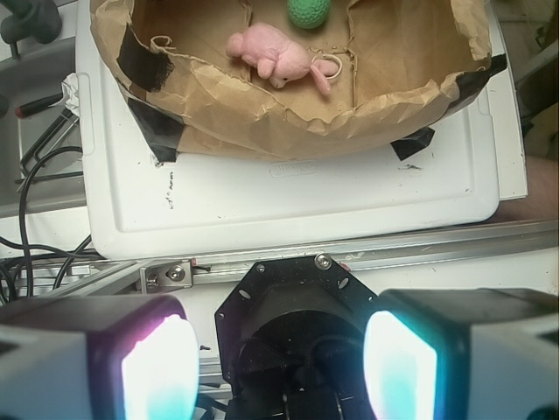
i need the depth for the pink plush bunny located at (x=277, y=55)
I need it in centimeters. Leave out the unit.
25.4
How much is the distance from the pink plush bunny located at (x=277, y=55) to the crumpled brown paper bag located at (x=262, y=114) (centimeters)? Leave out the unit.
13.0
How far off is the spot at (x=69, y=203) from the spot at (x=64, y=132) (centimeters)? Leave out the unit.
15.7
I want to know how far the spot at (x=329, y=199) is from the spot at (x=241, y=171). I need it in centimeters. Leave out the unit.
9.4
need distance the spot at (x=424, y=147) to the spot at (x=448, y=274)
I need it in centimeters. Leave out the unit.
13.1
Depth difference? the spot at (x=448, y=274) vs. the crumpled brown paper bag located at (x=262, y=114). I need it in centimeters. Leave out the unit.
12.7
Compare the depth of the spot at (x=311, y=290) and the spot at (x=241, y=171); which is closer to the camera?
spot at (x=311, y=290)
